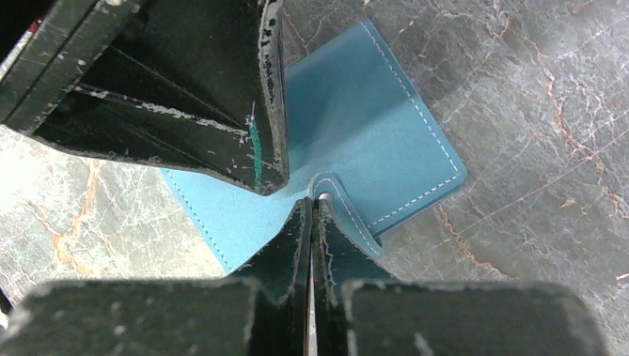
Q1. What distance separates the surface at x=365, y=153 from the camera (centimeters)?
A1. 15.5

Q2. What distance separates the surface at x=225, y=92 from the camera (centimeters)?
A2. 10.5

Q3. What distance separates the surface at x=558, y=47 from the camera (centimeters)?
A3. 15.9

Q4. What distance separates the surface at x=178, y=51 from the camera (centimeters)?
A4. 9.3

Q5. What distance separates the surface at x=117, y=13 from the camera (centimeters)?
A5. 6.8

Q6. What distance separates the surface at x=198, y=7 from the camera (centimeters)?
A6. 8.4

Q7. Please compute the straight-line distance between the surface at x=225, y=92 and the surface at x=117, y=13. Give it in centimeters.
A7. 3.9

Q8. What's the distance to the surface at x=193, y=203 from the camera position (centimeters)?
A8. 16.7

